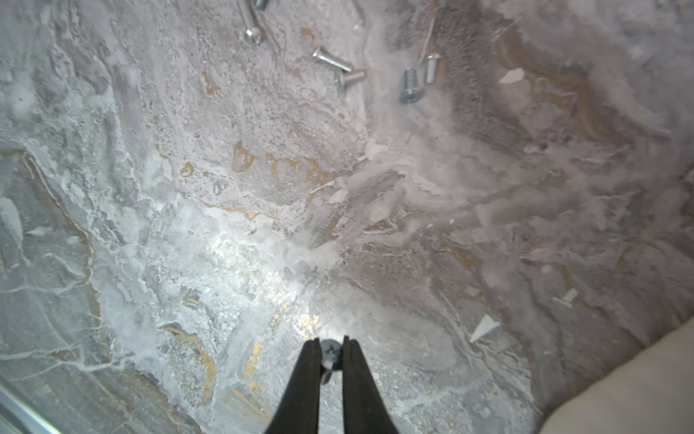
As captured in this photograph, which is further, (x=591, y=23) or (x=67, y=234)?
(x=67, y=234)

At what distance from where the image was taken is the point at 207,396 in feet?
0.50

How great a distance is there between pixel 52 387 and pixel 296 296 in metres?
0.17

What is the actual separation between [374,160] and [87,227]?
0.588 ft

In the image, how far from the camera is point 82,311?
6.02 inches

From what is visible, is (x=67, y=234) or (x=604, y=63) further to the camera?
(x=67, y=234)

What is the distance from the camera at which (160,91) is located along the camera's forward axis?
0.468 feet

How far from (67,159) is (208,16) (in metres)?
0.12

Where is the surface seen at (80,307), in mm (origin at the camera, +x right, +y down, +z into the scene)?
(-159, 56, 153)

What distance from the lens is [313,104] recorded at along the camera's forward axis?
0.14 m

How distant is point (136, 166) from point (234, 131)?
0.06m

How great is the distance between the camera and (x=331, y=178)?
14.1cm

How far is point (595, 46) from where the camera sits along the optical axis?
130mm

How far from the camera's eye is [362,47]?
136 mm

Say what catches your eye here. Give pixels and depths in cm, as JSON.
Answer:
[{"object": "tabletop", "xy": [168, 233], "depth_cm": 14.7}]

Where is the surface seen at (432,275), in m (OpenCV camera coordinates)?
(0.058, 0.033, 0.141)

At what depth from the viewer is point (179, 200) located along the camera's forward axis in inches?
5.74
